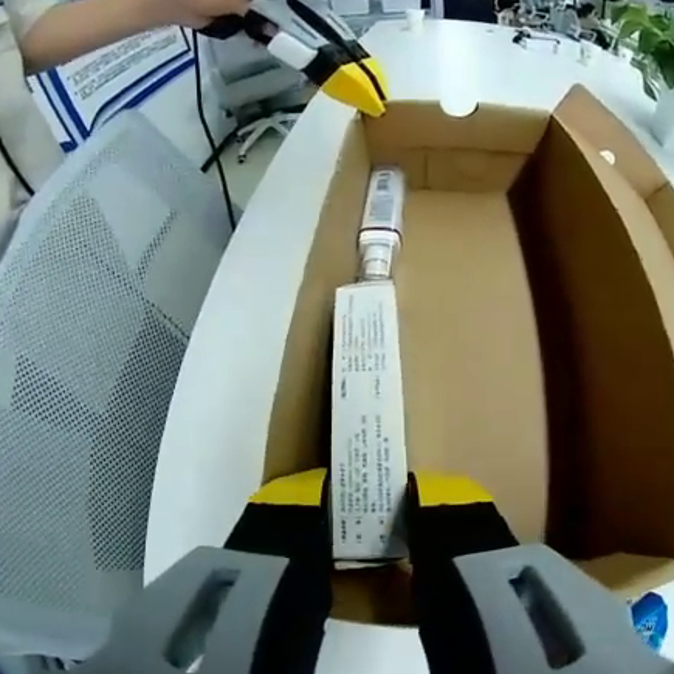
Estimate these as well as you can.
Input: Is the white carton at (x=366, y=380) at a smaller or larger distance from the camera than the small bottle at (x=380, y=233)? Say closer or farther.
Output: Closer.
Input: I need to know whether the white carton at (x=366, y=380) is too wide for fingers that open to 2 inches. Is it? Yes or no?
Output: No.
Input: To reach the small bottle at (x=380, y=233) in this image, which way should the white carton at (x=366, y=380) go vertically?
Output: Up.
